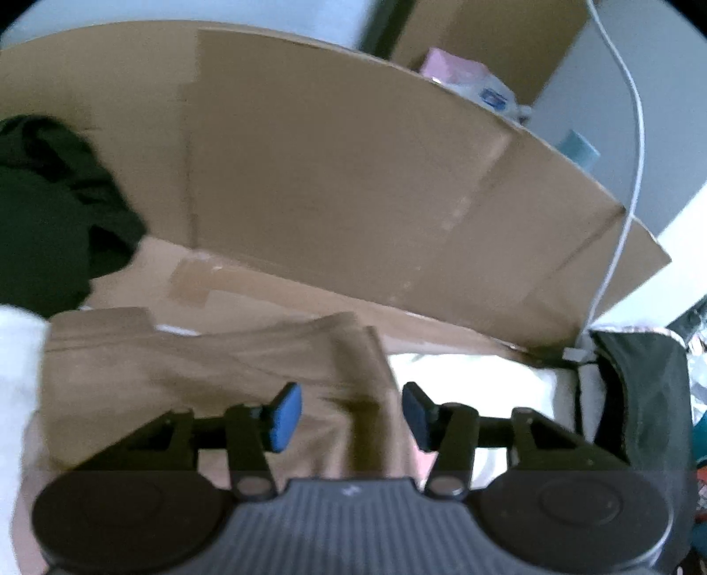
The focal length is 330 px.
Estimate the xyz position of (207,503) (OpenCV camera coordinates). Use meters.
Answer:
(-0.028, 0.037, 0.051)

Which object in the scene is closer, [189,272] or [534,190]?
[534,190]

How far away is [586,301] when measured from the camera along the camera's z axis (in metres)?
0.28

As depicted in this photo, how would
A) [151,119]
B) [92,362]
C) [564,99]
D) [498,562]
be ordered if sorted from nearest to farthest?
[498,562] < [92,362] < [151,119] < [564,99]

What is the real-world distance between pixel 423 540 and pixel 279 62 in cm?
22.5

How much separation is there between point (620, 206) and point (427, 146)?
0.554 feet

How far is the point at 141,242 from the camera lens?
0.29 m

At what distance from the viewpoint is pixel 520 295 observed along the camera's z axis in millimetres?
295

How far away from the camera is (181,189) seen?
0.819 feet

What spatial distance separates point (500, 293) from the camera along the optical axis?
298 millimetres

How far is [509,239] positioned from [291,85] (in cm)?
20.2

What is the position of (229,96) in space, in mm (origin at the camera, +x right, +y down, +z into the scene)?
(-81, -144, 174)

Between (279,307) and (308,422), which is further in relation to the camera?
(279,307)

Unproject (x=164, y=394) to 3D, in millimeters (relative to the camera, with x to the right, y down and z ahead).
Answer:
(-114, 51, 173)

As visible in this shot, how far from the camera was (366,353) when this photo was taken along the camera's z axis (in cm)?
24.6

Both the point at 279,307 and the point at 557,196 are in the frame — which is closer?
the point at 557,196

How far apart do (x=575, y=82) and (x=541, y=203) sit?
314mm

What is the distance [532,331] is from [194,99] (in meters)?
0.40

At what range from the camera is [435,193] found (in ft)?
0.73

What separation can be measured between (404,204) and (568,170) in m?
0.13

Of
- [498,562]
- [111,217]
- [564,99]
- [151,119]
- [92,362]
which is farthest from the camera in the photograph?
[564,99]

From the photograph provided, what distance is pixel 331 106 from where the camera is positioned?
0.18 meters

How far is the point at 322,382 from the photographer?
0.24m
